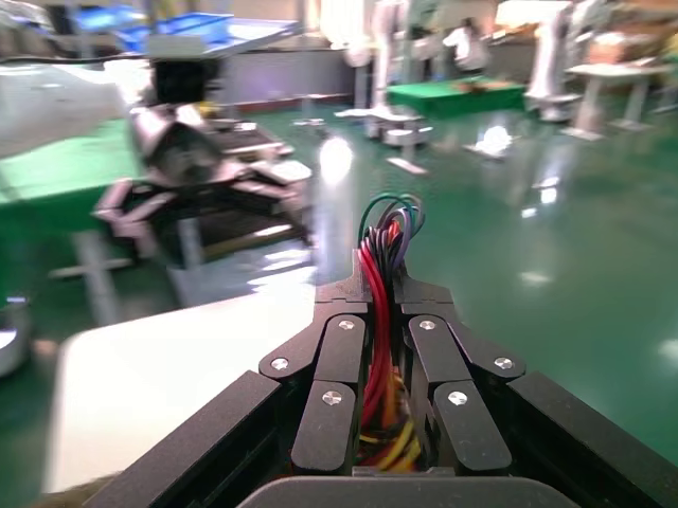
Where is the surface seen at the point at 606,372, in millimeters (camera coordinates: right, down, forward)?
(1135, 502, 1921)

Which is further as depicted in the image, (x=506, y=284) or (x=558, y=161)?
(x=558, y=161)

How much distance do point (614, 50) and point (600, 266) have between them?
354.4 centimetres

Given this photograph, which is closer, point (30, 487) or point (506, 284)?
point (30, 487)

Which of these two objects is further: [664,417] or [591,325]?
[591,325]

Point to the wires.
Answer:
(379, 316)

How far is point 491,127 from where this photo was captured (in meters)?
5.455

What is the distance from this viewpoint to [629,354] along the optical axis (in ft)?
6.611

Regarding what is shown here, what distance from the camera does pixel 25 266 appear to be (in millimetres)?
2657

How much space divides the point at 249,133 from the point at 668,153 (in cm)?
449.2

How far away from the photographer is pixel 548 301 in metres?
2.375

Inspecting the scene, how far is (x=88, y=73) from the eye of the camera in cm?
54.2

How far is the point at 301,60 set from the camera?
5735 mm

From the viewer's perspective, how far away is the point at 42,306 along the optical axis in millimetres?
2319

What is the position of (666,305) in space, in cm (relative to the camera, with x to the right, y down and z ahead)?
(169.0, 26.5, 232.7)

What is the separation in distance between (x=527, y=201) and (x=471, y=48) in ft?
6.838

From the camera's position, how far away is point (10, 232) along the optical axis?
130.7cm

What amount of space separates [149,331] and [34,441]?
0.981m
